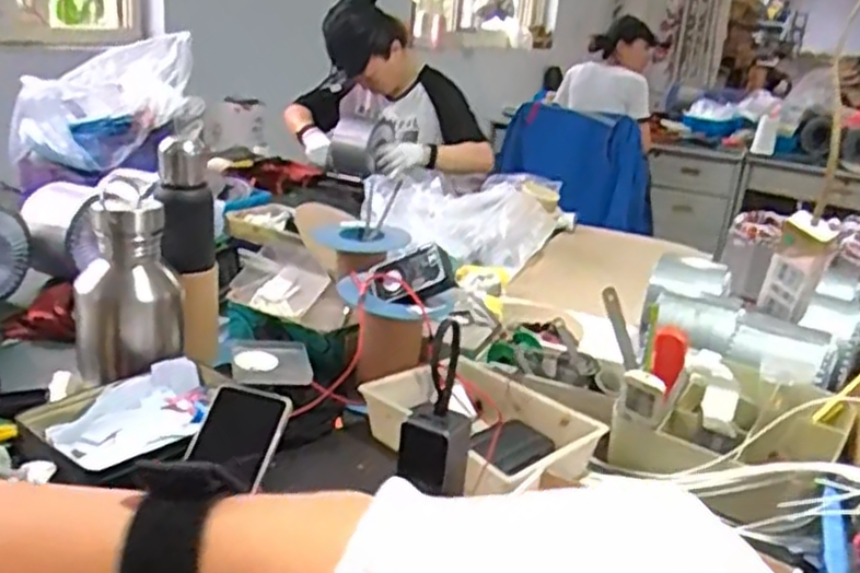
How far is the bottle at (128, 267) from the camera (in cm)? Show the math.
Edges: (121, 176), (131, 376)
True size ~ 24.2 cm
Size in pixels = sqrt((131 - 121)**2 + (376 - 176)**2) = 200 px
Focal length ~ 790 px
Depth = focal length * true size / size in pixels = 790 * 24.2 / 200 = 95.6 cm
